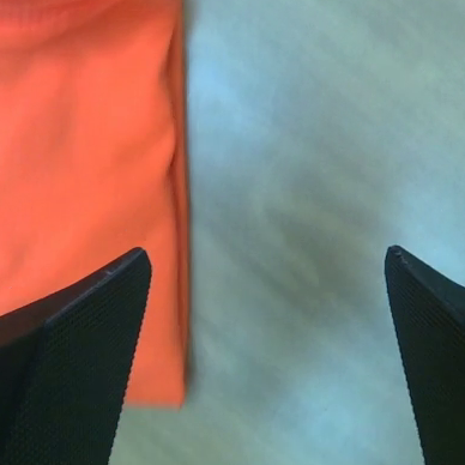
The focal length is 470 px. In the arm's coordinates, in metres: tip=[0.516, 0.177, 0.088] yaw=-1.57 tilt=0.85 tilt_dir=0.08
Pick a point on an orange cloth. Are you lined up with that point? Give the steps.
Orange cloth: at (42, 154)
Going straight down, the gripper lands at: (285, 233)
Error right in the image ≈ -0.108 m
Error up in the image ≈ 0.038 m
Image right, in the arm's axes = (cos(yaw), sin(yaw)) = (cos(-1.57), sin(-1.57)) = (0.001, -1.000)
Image up, in the arm's axes = (-sin(yaw), cos(yaw)) = (1.000, 0.001)
Move = error right × image right + error up × image up = -0.108 × (0.001, -1.000) + 0.038 × (1.000, 0.001) = (0.038, 0.108) m
Goal = tip + move = (0.516, 0.177) + (0.038, 0.108) = (0.554, 0.285) m
Length of the move = √(0.038² + 0.108²) = 0.114 m
Lined up (within 0.02 m)? 0.114 ≥ 0.02, so no
